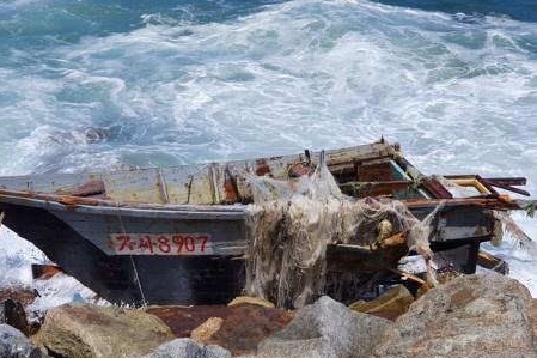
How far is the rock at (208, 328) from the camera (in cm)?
723.0
